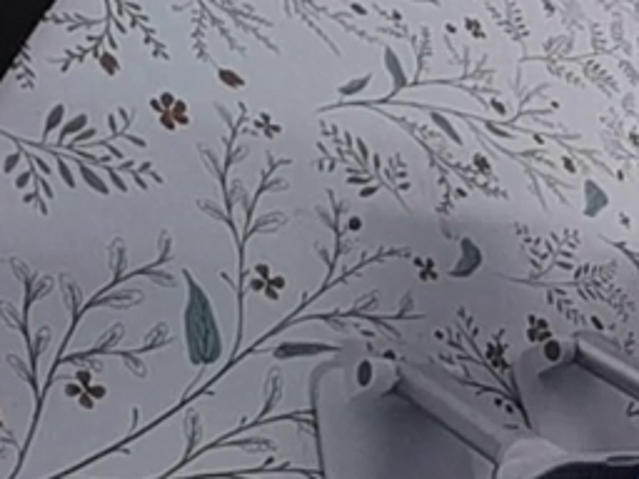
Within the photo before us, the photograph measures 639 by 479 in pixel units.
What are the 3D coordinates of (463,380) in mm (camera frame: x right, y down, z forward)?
(60, 60, 351)

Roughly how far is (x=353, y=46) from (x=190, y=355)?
20.1 cm

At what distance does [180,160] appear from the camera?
1.067 ft

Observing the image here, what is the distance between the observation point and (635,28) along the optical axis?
0.64 m

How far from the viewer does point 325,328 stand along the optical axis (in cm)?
32.5

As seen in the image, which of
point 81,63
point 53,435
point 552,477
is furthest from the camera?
point 81,63

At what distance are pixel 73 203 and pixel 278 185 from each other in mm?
90

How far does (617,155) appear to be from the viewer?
1.710 ft

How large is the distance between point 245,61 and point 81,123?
0.09 m

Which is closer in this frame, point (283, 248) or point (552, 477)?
point (552, 477)

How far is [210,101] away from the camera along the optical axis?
1.148ft

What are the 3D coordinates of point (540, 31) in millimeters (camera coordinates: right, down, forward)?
(148, -139, 546)

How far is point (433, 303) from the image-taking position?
0.36 meters

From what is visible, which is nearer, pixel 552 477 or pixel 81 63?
pixel 552 477

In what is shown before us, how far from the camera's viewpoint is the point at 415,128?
1.366 feet

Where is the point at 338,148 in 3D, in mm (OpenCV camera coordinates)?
(8, -40, 377)

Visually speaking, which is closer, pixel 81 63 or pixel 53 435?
pixel 53 435

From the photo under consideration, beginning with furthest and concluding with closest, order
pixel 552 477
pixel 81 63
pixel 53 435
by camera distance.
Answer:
pixel 81 63 > pixel 53 435 > pixel 552 477

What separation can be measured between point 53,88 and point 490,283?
8.37 inches

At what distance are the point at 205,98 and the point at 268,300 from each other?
0.09 m

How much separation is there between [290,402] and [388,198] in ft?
0.39

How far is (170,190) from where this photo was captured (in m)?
0.32

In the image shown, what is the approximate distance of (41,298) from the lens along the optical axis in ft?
0.87
